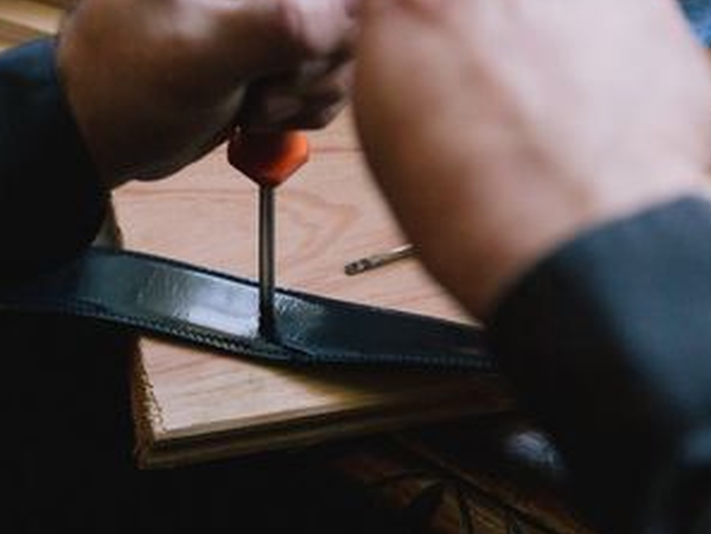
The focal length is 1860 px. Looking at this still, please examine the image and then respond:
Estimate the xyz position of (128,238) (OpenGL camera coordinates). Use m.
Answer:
(-0.09, 0.01, -0.72)

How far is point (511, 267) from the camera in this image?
0.45 metres

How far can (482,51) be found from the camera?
47 cm

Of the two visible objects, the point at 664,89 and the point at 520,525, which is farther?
the point at 520,525

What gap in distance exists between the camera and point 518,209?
45 cm

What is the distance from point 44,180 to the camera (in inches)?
26.5

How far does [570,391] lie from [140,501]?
42 cm

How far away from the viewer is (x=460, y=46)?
0.48m

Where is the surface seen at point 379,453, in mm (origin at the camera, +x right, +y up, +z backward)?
(9, -71, -714)

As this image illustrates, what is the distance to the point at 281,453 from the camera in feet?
2.36

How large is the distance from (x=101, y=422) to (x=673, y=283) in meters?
0.43

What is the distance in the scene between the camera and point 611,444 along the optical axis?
44 centimetres

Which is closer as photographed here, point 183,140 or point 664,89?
point 664,89

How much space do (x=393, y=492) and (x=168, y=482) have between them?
151mm

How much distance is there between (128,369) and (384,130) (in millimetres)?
328

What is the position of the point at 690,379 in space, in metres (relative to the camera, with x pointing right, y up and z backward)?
(0.08, -0.03, -0.43)

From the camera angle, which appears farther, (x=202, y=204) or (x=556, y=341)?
(x=202, y=204)

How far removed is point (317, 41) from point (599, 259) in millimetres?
198

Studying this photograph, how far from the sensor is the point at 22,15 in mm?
785

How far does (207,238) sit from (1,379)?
165mm

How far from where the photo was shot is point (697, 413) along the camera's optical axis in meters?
0.43
